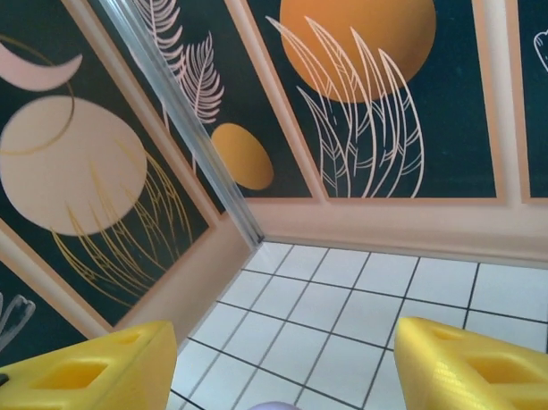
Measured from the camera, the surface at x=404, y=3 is 44.5 cm away.
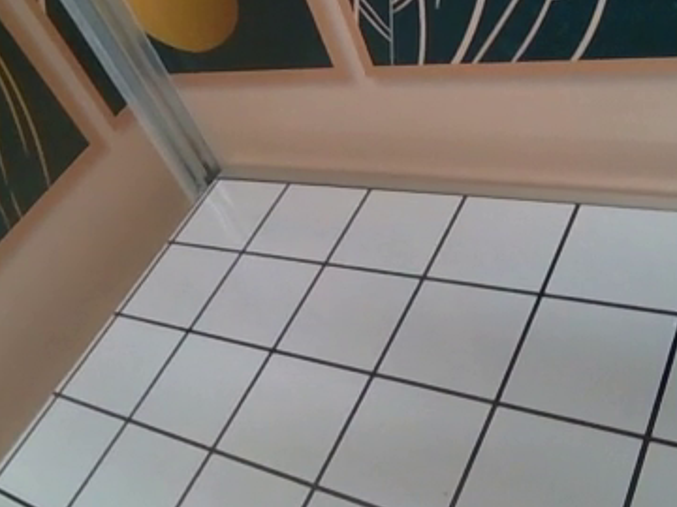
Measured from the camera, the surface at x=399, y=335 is 59.2 cm away.
